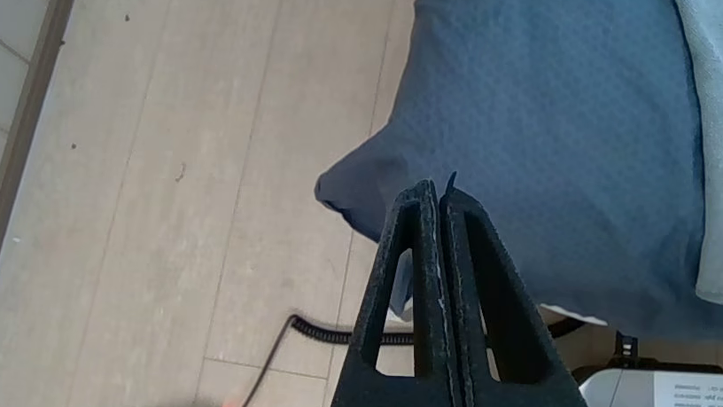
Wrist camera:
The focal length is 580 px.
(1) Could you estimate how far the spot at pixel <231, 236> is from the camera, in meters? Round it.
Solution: 1.03
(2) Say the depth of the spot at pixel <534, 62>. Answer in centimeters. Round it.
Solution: 39
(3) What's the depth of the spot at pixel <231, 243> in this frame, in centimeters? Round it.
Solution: 102
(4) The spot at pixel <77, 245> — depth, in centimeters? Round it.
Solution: 104
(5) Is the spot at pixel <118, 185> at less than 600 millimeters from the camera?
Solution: nope
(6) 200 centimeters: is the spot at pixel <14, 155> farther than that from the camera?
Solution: nope
